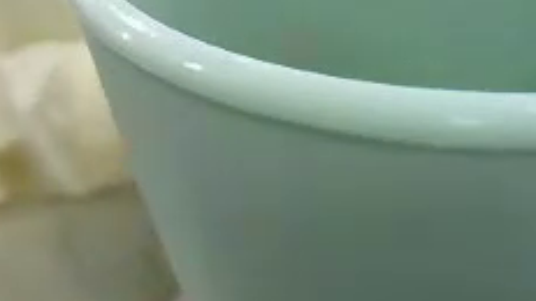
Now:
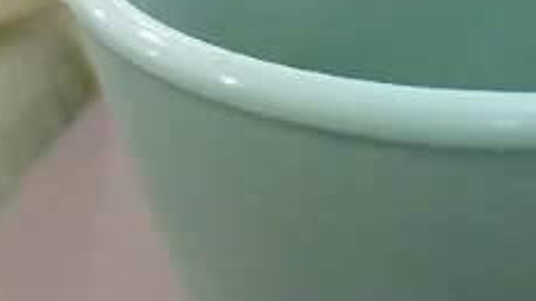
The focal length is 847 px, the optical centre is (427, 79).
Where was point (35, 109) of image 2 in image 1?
[141, 241]
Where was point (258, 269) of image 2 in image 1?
on the gripper
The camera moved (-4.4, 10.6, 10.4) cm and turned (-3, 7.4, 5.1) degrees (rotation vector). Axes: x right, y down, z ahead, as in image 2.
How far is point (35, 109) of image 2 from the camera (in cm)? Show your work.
In image 1: (141, 241)
Lens distortion: too large to triangulate
Depth by eye: about 54.5 cm
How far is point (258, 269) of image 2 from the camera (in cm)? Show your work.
In image 1: it moves with the camera, so can't triangulate
Depth by eye: about 6.0 cm
